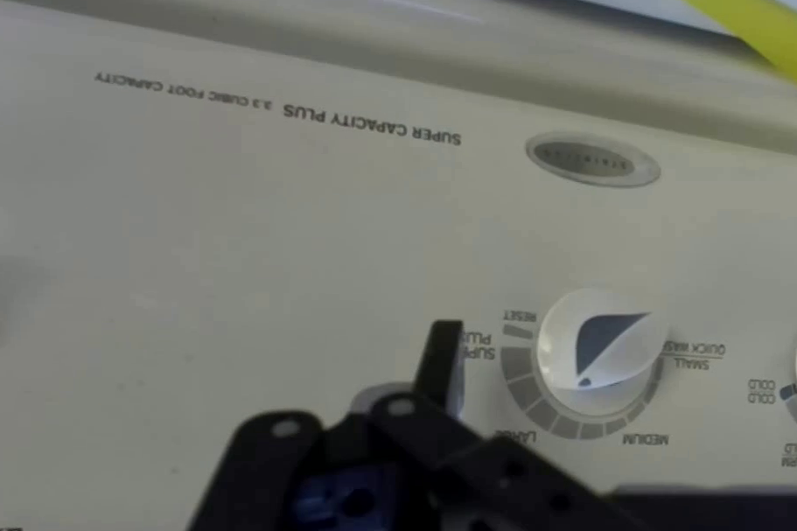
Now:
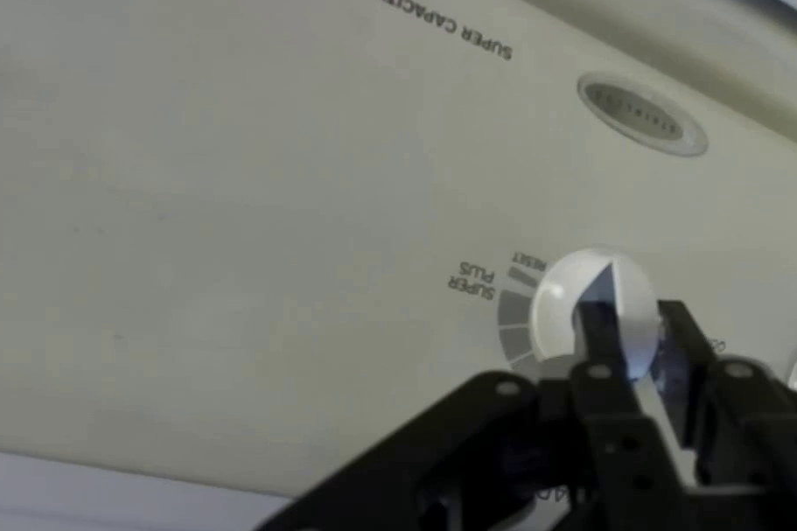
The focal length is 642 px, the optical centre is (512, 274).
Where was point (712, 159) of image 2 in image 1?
[667, 182]
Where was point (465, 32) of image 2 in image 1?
[415, 132]
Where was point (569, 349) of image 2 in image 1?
[574, 386]
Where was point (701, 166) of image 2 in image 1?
[658, 190]
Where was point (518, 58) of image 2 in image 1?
[467, 141]
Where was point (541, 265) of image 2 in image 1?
[531, 317]
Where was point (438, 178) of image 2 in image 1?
[420, 262]
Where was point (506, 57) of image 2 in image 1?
[456, 143]
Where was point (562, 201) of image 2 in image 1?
[537, 254]
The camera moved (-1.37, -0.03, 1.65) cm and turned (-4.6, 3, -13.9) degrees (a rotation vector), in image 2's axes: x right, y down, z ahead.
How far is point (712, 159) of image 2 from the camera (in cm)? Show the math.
In image 1: (667, 182)
Lens distortion: small
With the camera's turn undone = (667, 182) rotated by (4.6, -3, 13.9) degrees = (658, 167)
Shift in x = 658 - 712 = -54 px
Pixels from centre = 658 - 512 = 146 px
Depth = (focal length × move right - pixels from centre × move ahead) / shift = (642 × (-1.37) - 146 × 1.65) / (-54) = (-879.54 - 240.9) / (-54) = -1120.44 / (-54) = 20.7 cm
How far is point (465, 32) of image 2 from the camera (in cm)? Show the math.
In image 1: (415, 132)
Lens distortion: small
With the camera's turn undone = (415, 132) rotated by (4.6, -3, 13.9) degrees = (423, 52)
Shift in x = 423 - 465 = -42 px
Pixels from centre = 423 - 512 = -89 px
Depth = (focal length × move right - pixels from centre × move ahead) / shift = (642 × (-1.37) - (-89) × 1.65) / (-42) = (-879.54 - (-146.85)) / (-42) = -732.69 / (-42) = 17.4 cm
